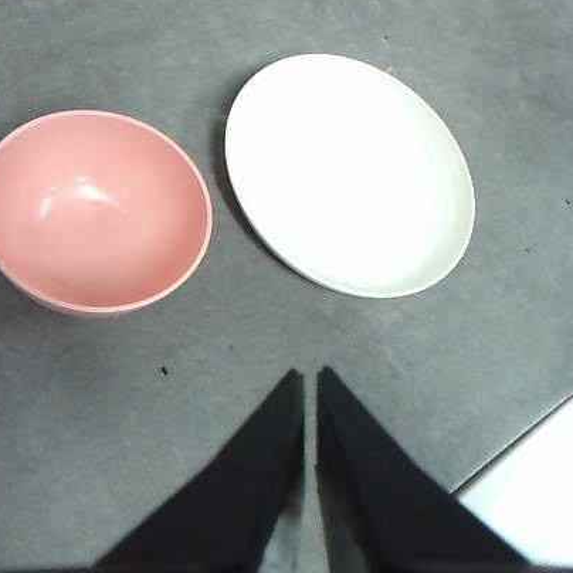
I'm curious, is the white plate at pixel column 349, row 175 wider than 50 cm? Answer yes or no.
no
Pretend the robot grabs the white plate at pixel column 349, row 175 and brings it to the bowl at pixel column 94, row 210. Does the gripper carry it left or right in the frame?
left
